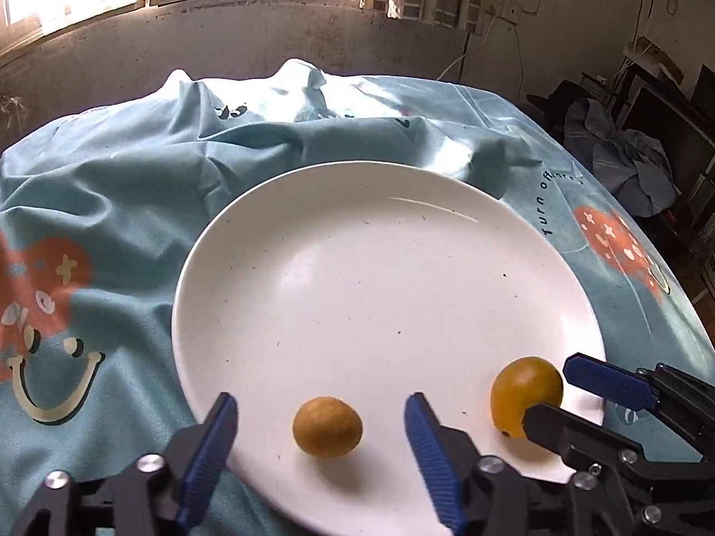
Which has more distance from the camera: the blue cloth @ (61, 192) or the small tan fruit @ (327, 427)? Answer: the blue cloth
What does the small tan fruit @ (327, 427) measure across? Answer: 2.7 cm
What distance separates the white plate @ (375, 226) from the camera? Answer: 23.8 cm
